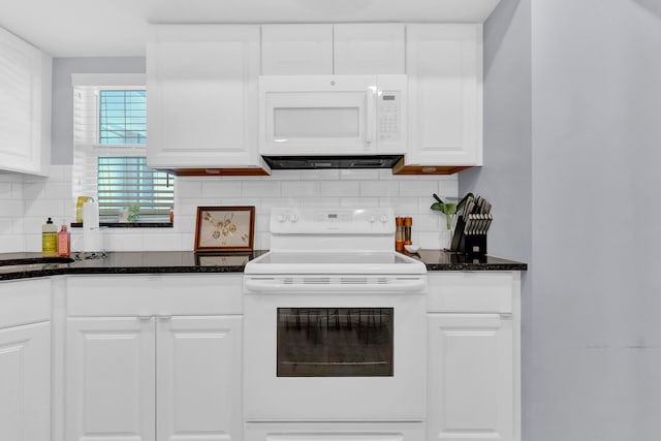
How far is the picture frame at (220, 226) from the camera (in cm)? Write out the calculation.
Edge pixels: (194, 230), (255, 229)
True span: about 36.4 cm
Apparent span = sqrt((255 - 194)^2 + (230 - 229)^2) = 61 px
Focal length: about 380 px
Distance = focal length * true span / apparent span = 380 * 36.4 / 61 = 226.8 cm
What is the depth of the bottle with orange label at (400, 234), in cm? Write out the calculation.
Edge pixels: (399, 216), (399, 252)
True span: about 21.4 cm
Apparent span = 252 - 216 = 36 px
Distance = focal length * true span / apparent span = 380 * 21.4 / 36 = 225.9 cm
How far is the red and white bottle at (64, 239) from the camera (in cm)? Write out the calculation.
Edge pixels: (64, 224), (64, 256)
True span: about 17.9 cm
Apparent span = 256 - 224 = 32 px
Distance = focal length * true span / apparent span = 380 * 17.9 / 32 = 212.6 cm
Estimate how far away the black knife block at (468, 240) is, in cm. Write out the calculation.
Edge pixels: (476, 214), (470, 260)
True span: about 24.5 cm
Apparent span = sqrt((476 - 470)^2 + (260 - 214)^2) = 46 px
Distance = focal length * true span / apparent span = 380 * 24.5 / 46 = 202.4 cm
